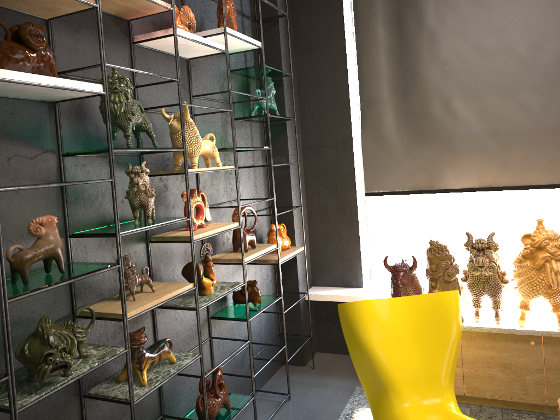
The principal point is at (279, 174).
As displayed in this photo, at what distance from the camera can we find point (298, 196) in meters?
3.91

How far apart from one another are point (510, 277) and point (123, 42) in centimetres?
321

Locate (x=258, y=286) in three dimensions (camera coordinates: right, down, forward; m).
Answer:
(-0.16, 0.82, 3.57)

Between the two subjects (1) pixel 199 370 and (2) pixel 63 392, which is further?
(1) pixel 199 370

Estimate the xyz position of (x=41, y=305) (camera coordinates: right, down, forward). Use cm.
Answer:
(-92, 50, 187)

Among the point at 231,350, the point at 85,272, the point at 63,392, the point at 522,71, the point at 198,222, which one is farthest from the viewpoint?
the point at 522,71

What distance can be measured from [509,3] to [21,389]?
358cm

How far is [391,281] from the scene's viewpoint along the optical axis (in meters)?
3.16

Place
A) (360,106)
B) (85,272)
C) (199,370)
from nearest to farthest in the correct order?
(85,272) < (199,370) < (360,106)

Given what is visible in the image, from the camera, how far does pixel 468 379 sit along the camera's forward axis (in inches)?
119

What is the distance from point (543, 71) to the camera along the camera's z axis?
331cm

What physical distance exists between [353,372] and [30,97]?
9.69 ft

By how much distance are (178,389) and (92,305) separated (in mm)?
851

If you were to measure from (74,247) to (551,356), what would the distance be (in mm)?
2696

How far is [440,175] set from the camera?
3.61 m

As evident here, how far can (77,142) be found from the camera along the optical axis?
208cm

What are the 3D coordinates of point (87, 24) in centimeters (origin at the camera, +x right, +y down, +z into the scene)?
(-86, -67, 218)

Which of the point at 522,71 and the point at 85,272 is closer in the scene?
the point at 85,272

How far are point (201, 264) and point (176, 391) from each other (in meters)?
0.70

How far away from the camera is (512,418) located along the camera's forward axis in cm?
286

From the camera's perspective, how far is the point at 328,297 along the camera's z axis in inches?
150

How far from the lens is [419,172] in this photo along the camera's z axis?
12.1ft

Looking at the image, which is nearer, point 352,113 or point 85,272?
point 85,272
